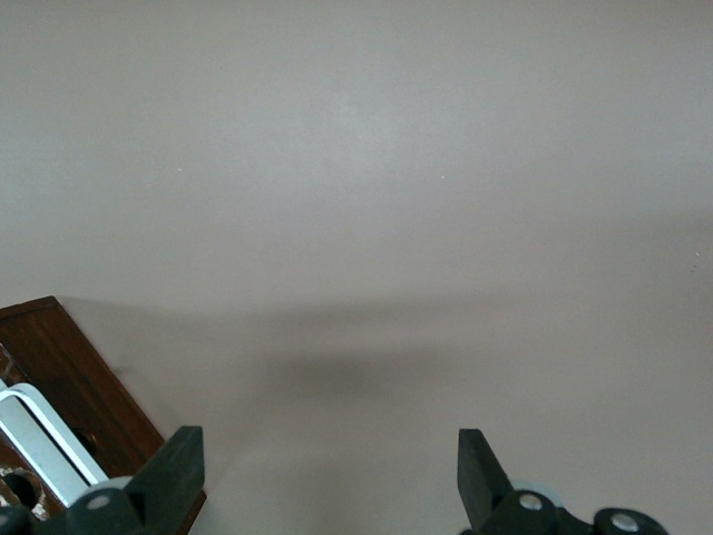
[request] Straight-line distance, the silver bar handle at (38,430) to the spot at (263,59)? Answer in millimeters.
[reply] The distance is about 474 mm.
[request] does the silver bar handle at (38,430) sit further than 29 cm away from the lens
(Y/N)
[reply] Y.
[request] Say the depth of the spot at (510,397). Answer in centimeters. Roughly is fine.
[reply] I'd say 60 cm.
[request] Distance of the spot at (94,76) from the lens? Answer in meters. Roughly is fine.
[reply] I'd estimate 0.53 m.
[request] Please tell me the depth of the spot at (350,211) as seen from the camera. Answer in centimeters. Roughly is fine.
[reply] The depth is 56 cm.
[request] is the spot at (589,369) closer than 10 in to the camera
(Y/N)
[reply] N.
